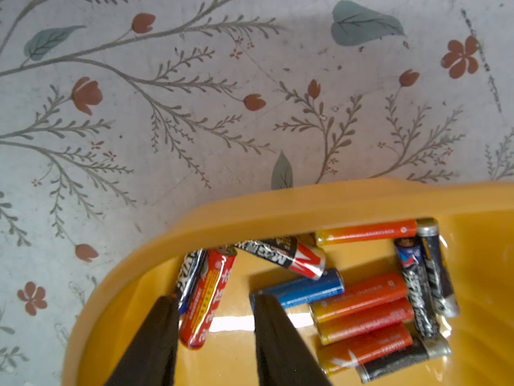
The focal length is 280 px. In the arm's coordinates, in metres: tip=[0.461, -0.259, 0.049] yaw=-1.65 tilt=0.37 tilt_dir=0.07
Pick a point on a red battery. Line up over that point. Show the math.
Red battery: pixel (207, 298)
Going straight down, the gripper lands at: (228, 261)
Gap right in the image ≈ -0.010 m
Gap up in the image ≈ -0.017 m
Image right, in the arm's axes = (cos(yaw), sin(yaw)) = (cos(-1.65), sin(-1.65)) = (-0.079, -0.997)
Image up, in the arm's axes = (-sin(yaw), cos(yaw)) = (0.997, -0.079)
Move = gap right * image right + gap up * image up = -0.010 * (-0.079, -0.997) + (-0.017) * (0.997, -0.079) = (-0.016, 0.011) m
Target = tip + move = (0.461, -0.259) + (-0.016, 0.011) = (0.445, -0.248) m
Length of the move = sqrt((-0.016)^2 + 0.011^2) = 0.019 m
Lined up before the move (within 0.02 m)? 0.019 < 0.02, so yes
